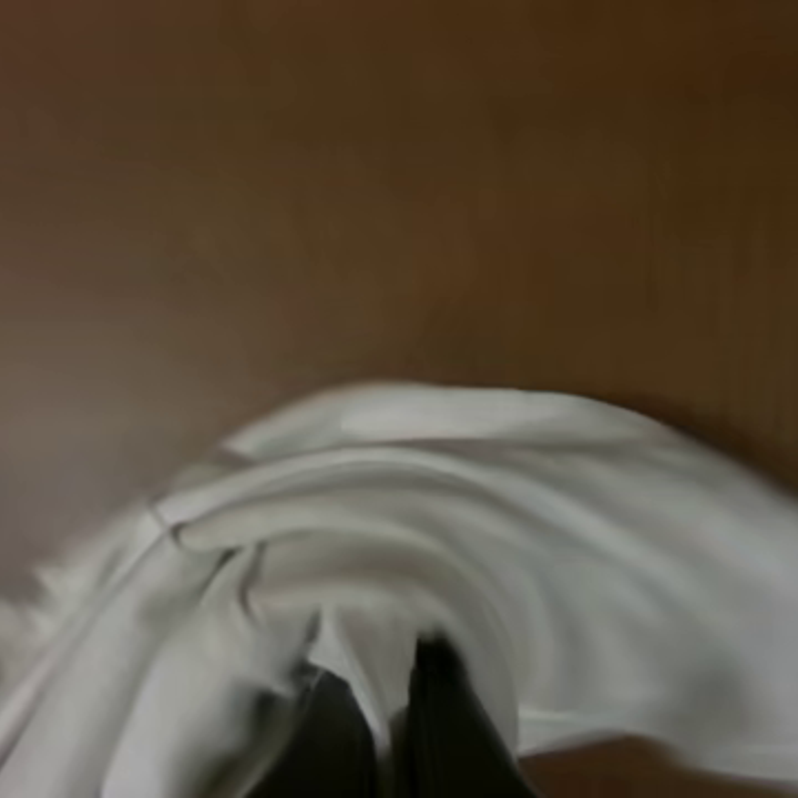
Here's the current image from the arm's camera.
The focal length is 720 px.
Counting only the direction the gripper points, the cloth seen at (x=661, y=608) is ahead of the jaw tips by 5.7 cm.
From the hand's current position, the cloth is to the right.
